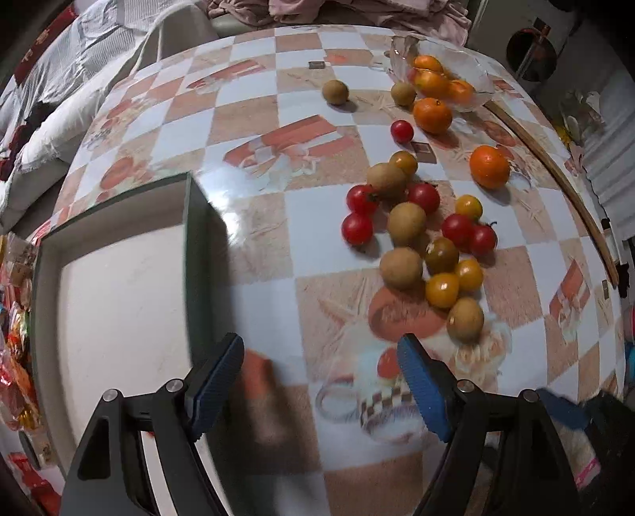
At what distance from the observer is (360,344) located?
137 millimetres

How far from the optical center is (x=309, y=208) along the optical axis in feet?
0.523

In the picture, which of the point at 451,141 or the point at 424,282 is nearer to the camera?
the point at 424,282

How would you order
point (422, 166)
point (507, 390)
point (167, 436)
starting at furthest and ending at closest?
1. point (422, 166)
2. point (507, 390)
3. point (167, 436)

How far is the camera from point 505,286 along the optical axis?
146 millimetres

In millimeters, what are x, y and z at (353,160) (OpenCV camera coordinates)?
(25, -84, 171)

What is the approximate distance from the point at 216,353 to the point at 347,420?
0.086 metres

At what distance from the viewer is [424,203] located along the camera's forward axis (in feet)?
0.473

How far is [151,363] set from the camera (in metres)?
0.126

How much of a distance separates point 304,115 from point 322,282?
15.1 centimetres

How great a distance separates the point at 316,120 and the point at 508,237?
7.53 inches

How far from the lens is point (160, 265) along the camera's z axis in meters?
0.146

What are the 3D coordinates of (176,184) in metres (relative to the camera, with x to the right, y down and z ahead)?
(-0.095, -0.057, 0.134)

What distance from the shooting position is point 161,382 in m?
0.124

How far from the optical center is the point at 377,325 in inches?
5.50

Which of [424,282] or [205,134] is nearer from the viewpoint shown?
[424,282]

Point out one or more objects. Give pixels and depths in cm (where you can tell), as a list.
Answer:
- grey tray [195, 238]: 12.7 cm
- glass bowl [478, 85]

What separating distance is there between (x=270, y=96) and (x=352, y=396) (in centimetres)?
26.3
